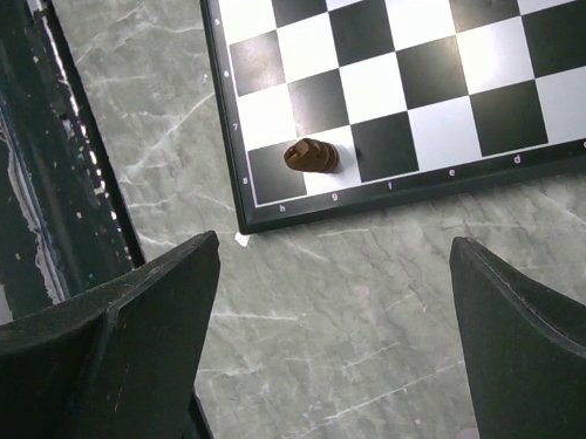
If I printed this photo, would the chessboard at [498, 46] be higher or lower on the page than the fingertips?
higher

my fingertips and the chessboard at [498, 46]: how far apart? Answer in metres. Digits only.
0.152

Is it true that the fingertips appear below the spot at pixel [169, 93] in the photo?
yes

